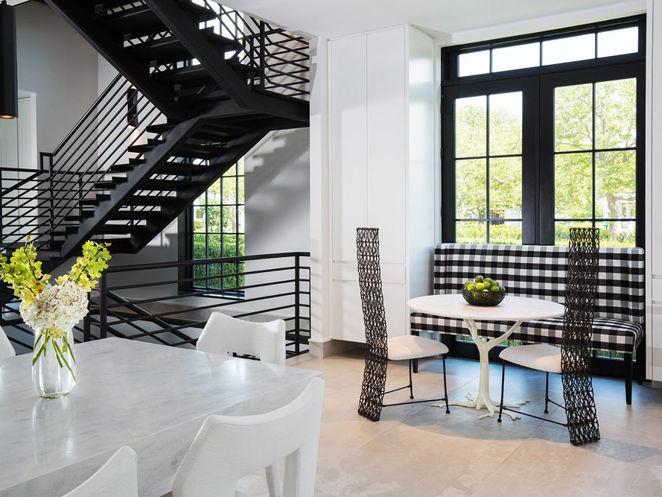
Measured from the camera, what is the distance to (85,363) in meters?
2.07

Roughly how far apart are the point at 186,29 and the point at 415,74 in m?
1.85

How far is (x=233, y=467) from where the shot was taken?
4.04ft

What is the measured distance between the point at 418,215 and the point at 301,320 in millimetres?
2049

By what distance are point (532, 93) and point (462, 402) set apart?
2.61m

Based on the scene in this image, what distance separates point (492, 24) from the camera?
4.97m

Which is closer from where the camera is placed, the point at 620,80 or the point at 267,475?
the point at 267,475

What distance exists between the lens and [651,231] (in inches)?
157

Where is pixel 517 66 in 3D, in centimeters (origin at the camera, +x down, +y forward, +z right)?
(-153, 502, 157)

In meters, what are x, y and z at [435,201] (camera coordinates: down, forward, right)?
(-0.42, 5.32, 0.93)

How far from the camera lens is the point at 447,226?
17.7ft

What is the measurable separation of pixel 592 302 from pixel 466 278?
184cm

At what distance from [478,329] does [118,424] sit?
11.7 feet

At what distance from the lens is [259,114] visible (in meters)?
5.42

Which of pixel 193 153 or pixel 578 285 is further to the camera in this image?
pixel 193 153

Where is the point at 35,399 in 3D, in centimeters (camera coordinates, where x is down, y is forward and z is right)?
(41, 167, -82)

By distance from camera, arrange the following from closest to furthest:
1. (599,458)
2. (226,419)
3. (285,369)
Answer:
(226,419) → (285,369) → (599,458)

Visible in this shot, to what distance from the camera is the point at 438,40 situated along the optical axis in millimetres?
5260

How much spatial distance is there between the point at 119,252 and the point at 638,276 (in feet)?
18.0

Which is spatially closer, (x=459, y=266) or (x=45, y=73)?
(x=459, y=266)

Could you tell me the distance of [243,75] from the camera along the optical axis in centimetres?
501

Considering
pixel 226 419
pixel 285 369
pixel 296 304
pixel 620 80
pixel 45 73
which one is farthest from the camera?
pixel 45 73

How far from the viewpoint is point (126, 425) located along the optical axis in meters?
1.45
